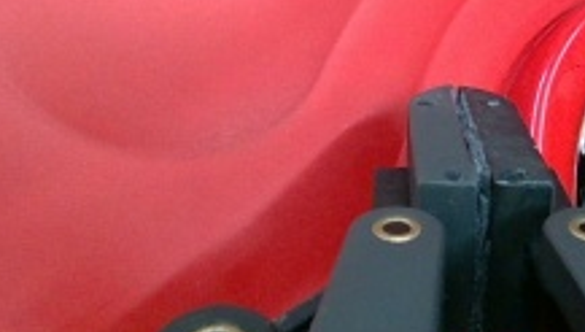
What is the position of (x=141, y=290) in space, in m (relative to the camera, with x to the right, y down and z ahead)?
(-0.023, 0.020, 0.100)

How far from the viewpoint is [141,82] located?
0.102 m

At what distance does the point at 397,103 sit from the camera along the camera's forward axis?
0.109 meters

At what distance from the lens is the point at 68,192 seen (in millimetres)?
98

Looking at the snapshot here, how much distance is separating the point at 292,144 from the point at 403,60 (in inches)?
1.14

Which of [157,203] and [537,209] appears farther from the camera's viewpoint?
[157,203]

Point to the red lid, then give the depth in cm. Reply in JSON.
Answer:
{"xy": [163, 9], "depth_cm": 10.3}

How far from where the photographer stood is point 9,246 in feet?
0.315

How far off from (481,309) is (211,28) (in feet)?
0.213

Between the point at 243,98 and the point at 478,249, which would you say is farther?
the point at 243,98

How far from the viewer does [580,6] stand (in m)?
0.126

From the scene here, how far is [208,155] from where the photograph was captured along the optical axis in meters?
0.105

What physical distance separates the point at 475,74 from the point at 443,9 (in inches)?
0.61

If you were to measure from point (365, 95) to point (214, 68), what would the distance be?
29 mm

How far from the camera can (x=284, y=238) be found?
0.352 ft

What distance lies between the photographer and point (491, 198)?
7.7 centimetres

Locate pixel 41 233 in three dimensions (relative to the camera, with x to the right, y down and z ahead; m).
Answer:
(-0.037, 0.010, 0.097)
